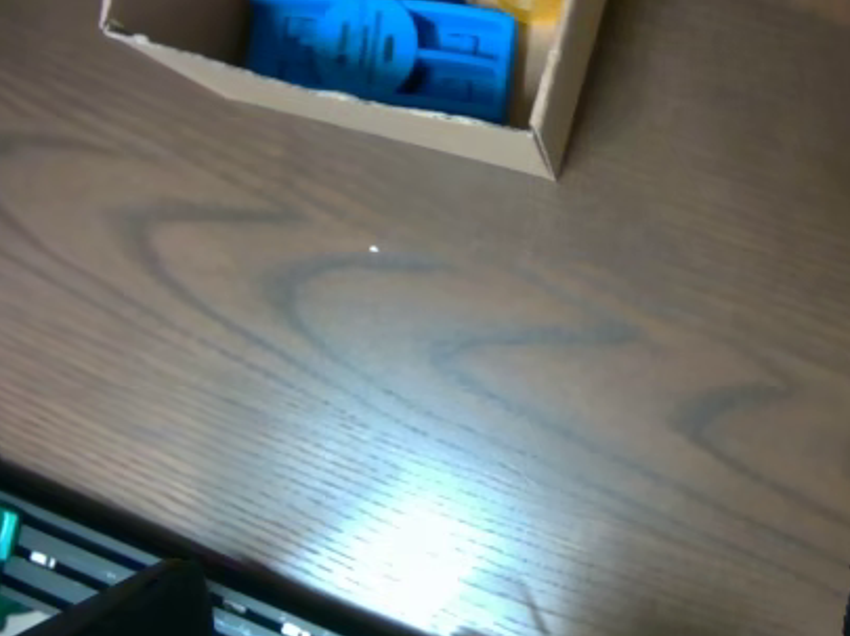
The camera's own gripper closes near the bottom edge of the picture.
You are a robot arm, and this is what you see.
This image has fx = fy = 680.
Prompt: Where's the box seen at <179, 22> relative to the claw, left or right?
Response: left

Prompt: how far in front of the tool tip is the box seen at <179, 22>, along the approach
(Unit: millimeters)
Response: 281

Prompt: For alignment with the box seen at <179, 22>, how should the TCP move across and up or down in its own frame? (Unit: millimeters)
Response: 162 to the left and 83 up

